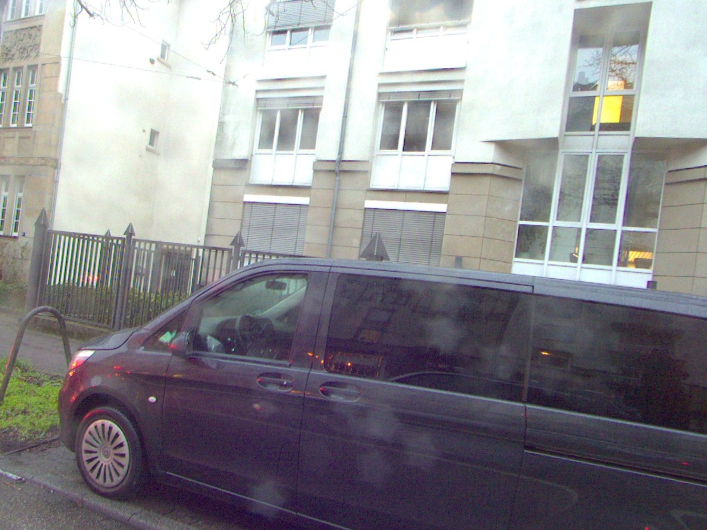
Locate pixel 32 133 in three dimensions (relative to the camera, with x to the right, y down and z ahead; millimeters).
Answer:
(-11855, -4721, 19912)

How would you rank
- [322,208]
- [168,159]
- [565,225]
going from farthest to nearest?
[168,159], [322,208], [565,225]

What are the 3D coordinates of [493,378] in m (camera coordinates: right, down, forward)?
(0.71, 0.56, 2.96)

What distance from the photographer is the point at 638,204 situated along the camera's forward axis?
15.9 m

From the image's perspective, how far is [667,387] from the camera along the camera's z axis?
274 centimetres

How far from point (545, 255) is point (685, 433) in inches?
490

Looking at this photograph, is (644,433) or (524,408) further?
(524,408)

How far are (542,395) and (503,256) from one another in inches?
453

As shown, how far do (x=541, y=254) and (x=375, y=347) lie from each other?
489 inches

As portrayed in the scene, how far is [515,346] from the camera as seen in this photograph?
2981 mm

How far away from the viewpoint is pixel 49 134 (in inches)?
771

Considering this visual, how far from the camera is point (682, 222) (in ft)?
41.9

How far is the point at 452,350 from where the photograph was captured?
10.0 ft

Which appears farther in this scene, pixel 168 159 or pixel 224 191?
pixel 168 159

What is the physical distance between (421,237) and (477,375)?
11.6 meters

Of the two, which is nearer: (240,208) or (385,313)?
(385,313)

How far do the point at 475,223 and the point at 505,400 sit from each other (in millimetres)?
11443

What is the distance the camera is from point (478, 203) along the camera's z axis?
14.0 metres

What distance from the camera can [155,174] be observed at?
24.9 metres

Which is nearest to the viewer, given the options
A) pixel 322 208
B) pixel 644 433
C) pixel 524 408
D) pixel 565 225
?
pixel 644 433

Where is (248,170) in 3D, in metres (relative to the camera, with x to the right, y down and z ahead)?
(-3.10, -2.67, 16.42)

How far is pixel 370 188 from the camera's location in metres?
15.2

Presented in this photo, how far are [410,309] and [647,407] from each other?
120 cm
